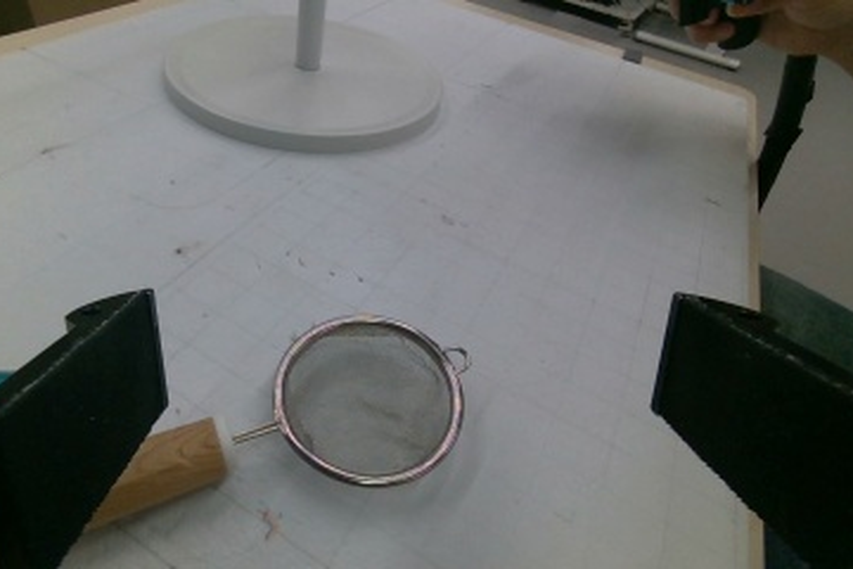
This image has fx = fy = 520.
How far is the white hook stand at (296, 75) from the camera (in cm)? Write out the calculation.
Physical size ≈ 20.9 cm
Edge pixels: (167, 75), (439, 75)
Size in pixels = 439 - 167 = 272 px
Distance from the camera = focal length * physical size / size in pixels = 520 * 20.9 / 272 = 40.0 cm
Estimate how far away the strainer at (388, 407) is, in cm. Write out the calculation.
Physical size ≈ 7.3 cm
Edge pixels: (279, 368), (457, 432)
Size in pixels = sqrt((457 - 279)^2 + (432 - 368)^2) = 189 px
Distance from the camera = focal length * physical size / size in pixels = 520 * 7.3 / 189 = 20.1 cm
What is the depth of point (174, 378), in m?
0.202
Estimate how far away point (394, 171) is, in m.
0.328
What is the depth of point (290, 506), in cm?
17.3
